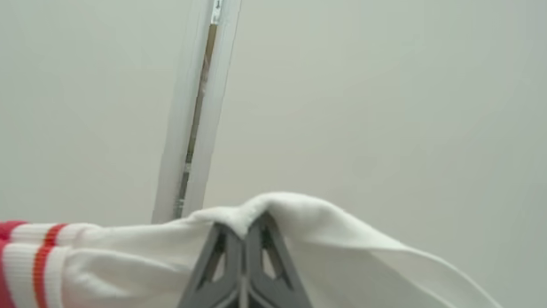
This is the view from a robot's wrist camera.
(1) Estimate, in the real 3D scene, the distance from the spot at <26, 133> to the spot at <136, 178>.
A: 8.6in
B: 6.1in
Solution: A
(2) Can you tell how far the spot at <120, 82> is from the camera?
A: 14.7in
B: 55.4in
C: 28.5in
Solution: C
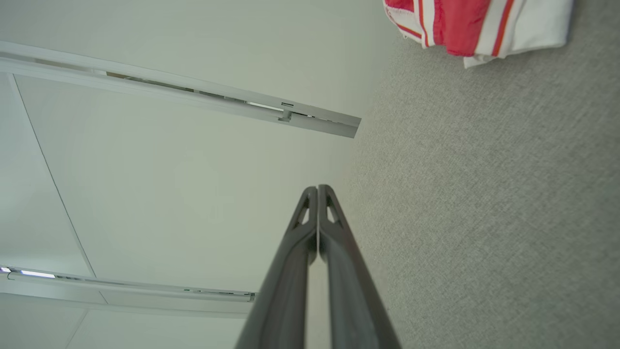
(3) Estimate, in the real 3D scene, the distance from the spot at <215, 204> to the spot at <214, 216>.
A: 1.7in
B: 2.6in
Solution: B
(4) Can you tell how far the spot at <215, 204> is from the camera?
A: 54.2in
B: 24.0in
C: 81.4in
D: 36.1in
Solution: D
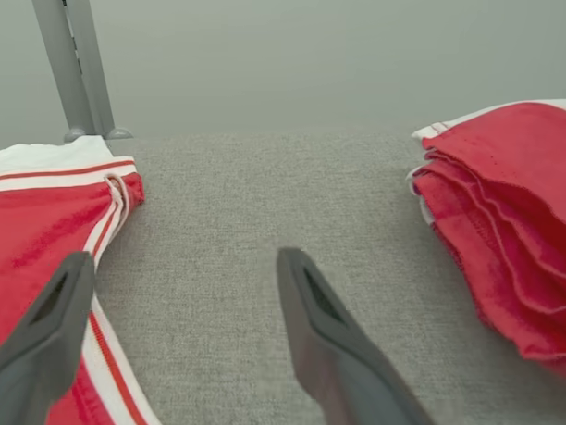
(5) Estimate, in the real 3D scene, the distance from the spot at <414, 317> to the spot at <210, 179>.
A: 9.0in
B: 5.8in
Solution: B
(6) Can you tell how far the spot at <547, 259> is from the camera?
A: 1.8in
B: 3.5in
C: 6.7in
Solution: C
